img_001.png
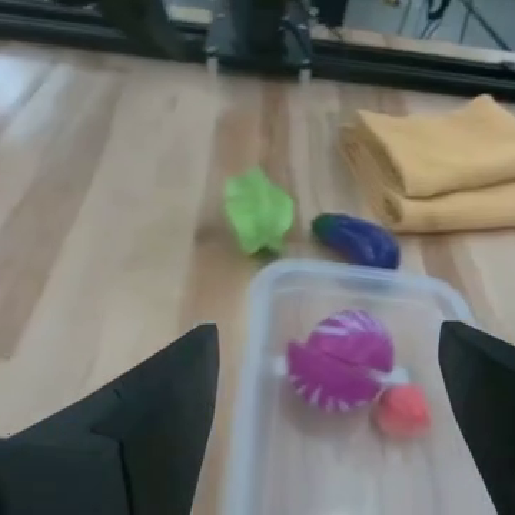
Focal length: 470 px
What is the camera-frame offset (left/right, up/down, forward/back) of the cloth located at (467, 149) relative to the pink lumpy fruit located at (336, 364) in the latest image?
Right by 13.6 centimetres / up by 15.4 centimetres / forward by 17.6 centimetres
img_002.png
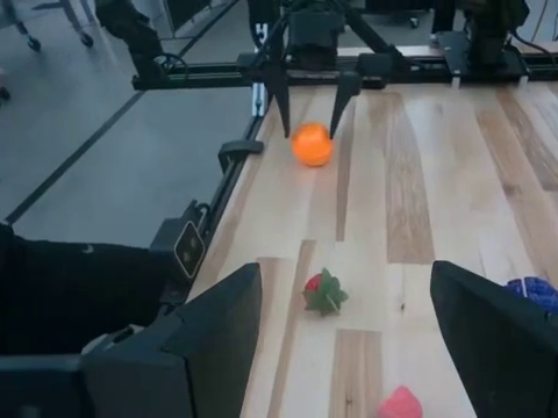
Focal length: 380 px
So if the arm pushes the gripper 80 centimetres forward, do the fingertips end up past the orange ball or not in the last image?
Yes
